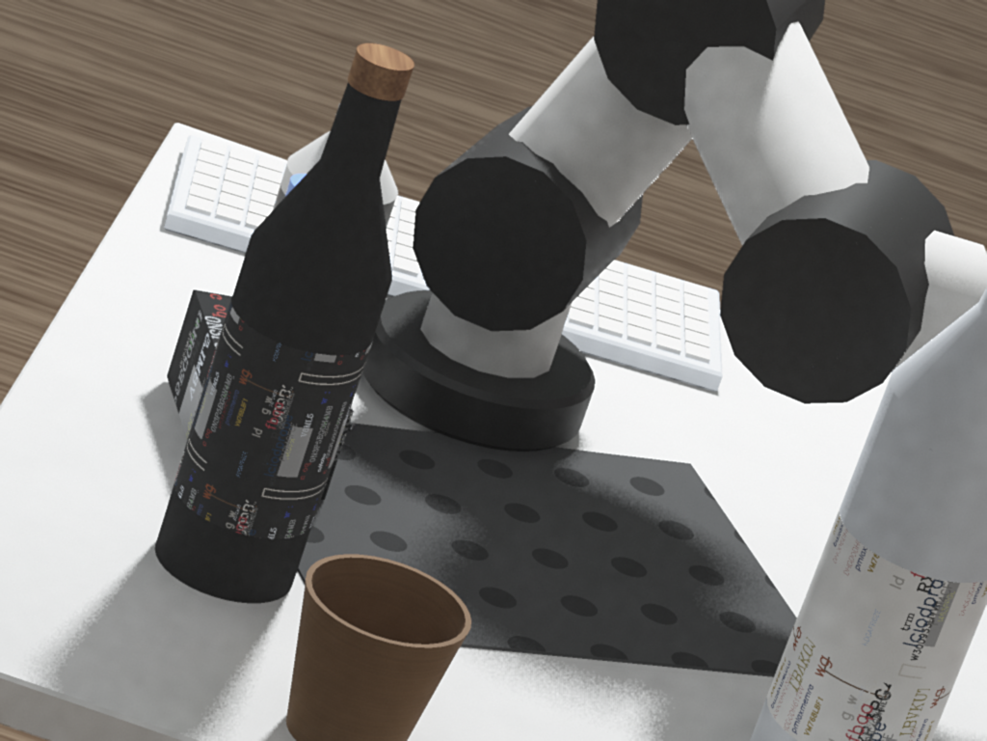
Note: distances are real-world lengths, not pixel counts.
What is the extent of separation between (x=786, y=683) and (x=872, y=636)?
0.213 ft

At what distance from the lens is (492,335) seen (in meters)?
2.486

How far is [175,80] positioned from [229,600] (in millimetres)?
2857

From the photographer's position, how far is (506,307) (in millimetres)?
2458

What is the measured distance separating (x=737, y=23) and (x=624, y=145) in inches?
4.31

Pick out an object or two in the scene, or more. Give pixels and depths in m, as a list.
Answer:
- bottle (289, 358): 2.178 m

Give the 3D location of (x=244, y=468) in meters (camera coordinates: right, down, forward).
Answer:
(-0.128, 0.050, 2.206)

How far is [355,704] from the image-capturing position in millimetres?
2102

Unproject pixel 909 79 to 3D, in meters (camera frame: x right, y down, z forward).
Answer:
(0.568, -0.397, 5.851)

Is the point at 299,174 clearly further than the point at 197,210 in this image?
No

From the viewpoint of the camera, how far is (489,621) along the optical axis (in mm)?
2300

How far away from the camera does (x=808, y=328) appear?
2.292 m

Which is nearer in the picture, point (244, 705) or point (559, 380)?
point (244, 705)

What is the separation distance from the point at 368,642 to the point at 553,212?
42.4 cm

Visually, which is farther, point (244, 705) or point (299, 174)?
point (299, 174)

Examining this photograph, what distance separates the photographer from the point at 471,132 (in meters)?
5.186

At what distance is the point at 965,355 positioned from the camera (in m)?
2.126

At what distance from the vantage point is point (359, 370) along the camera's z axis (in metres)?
2.205
